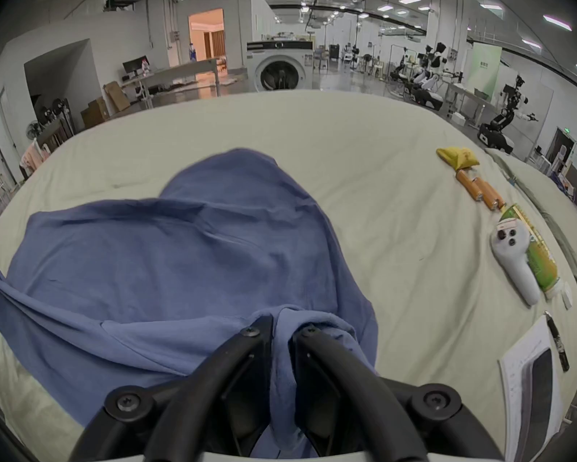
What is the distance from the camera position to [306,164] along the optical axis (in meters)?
0.316

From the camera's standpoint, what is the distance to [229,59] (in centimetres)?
469.2

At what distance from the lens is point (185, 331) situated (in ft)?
0.345

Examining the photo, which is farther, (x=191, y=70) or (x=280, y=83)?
(x=280, y=83)

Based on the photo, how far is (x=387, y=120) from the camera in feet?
1.618

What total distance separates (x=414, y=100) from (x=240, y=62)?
4.999 metres

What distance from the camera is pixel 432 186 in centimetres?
29.4

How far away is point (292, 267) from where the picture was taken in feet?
0.611

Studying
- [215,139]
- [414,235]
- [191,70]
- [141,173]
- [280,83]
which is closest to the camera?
[414,235]

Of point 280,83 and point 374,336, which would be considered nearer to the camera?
point 374,336

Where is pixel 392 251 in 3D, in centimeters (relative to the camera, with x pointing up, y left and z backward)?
(-2.3, -11.6, -21.1)

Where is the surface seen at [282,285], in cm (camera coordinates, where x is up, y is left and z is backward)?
(-4.8, 0.5, -17.4)

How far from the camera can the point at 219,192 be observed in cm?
22.7

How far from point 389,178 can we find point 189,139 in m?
0.410

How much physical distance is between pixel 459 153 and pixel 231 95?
78.7 cm

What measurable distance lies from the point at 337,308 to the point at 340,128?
0.403m

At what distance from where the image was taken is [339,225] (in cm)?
23.5

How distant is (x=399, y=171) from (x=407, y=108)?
0.576 m

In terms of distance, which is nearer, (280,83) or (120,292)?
(120,292)

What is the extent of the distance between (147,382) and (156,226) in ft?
0.582

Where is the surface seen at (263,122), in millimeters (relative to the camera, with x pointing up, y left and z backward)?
(253, 58, -438)

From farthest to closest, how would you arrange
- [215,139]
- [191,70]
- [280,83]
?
[280,83]
[191,70]
[215,139]

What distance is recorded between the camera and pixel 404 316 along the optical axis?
0.164 metres
